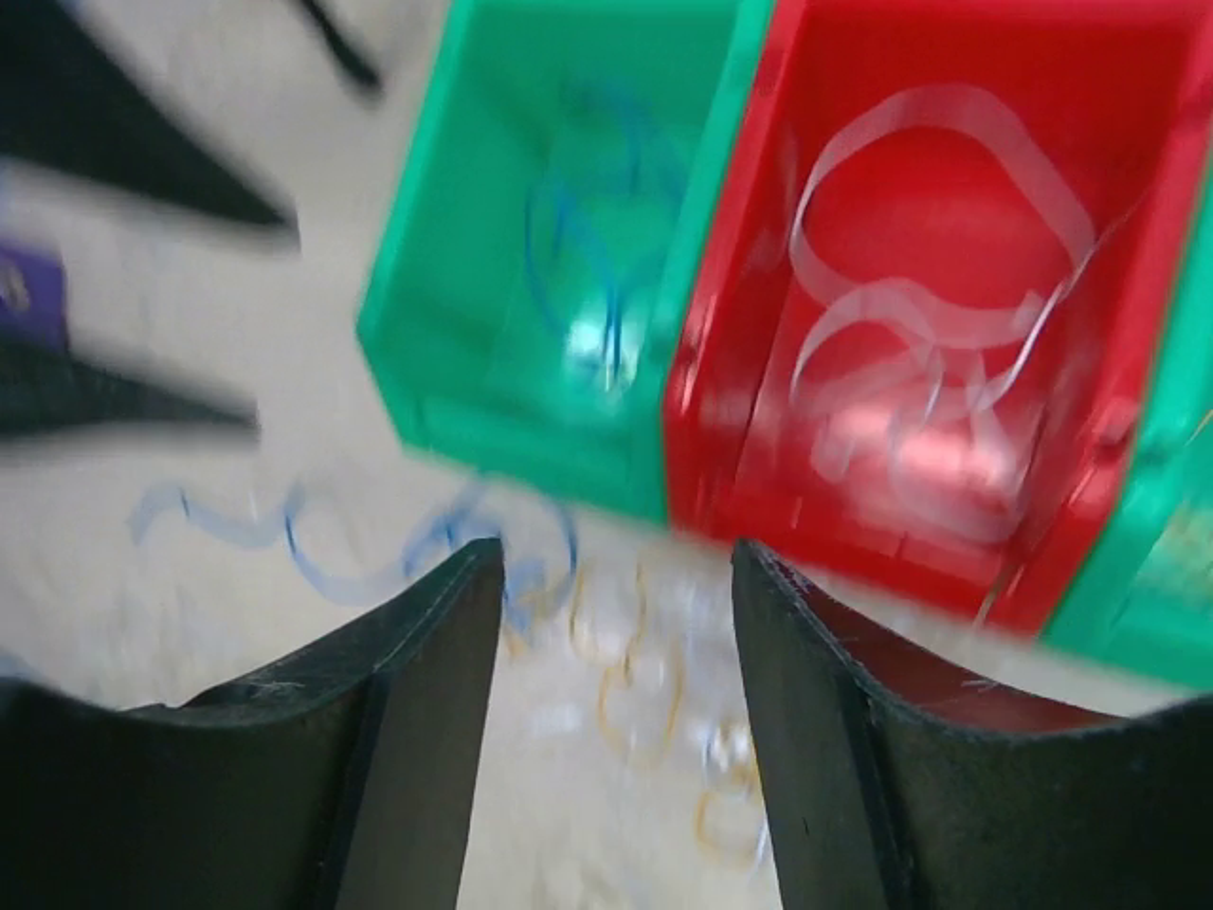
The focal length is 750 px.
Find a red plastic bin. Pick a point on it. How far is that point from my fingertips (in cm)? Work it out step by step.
Where the fingertips would meet: pixel (614, 556), depth ≈ 14.9 cm
Red plastic bin: pixel (865, 474), depth ≈ 27.4 cm
Ahead = object depth − fingertip depth = 27.4 − 14.9 = 12.5 cm
Right of the fingertips ≈ 9.1 cm
Down from the fingertips ≈ -1.5 cm
Straight-line distance = √(ahead² + right² + down²) = √(12.5² + 9.1² + (-1.5)²) = 15.5 cm
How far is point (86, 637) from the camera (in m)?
0.410
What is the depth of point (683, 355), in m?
0.223
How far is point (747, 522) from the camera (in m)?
0.249
